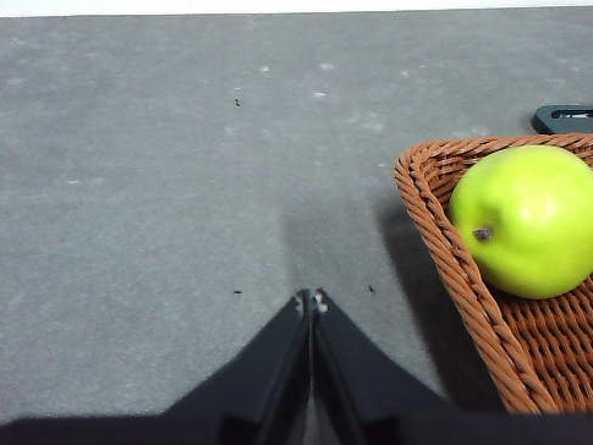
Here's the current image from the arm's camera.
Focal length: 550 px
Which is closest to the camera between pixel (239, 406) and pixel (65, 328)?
pixel (239, 406)
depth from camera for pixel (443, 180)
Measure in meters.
0.310 meters
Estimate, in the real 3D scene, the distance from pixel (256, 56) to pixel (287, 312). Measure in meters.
0.527 meters
